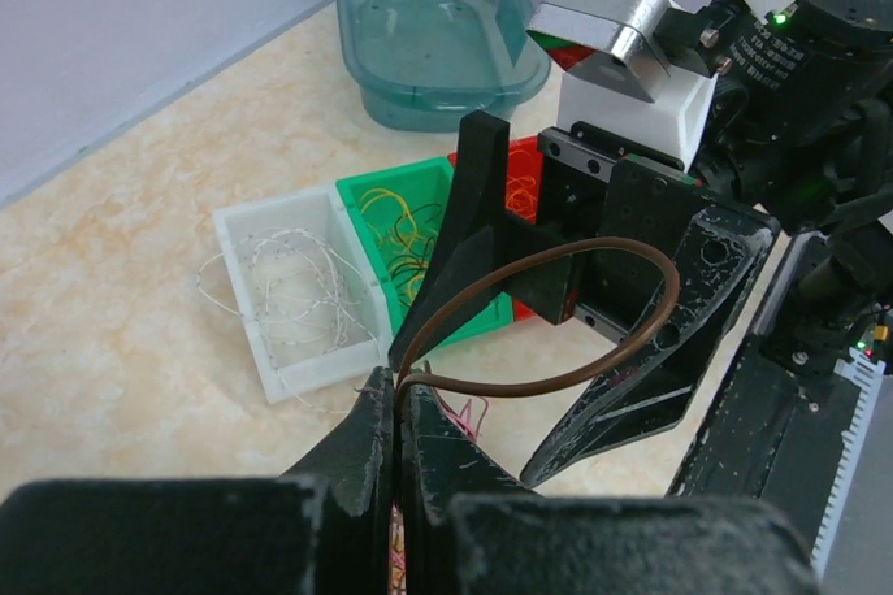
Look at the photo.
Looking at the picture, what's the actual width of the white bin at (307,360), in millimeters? 120 mm
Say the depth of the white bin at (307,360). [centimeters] 49 cm
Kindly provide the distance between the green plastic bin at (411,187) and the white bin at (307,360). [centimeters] 21 cm
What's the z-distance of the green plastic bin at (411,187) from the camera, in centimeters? 58 cm
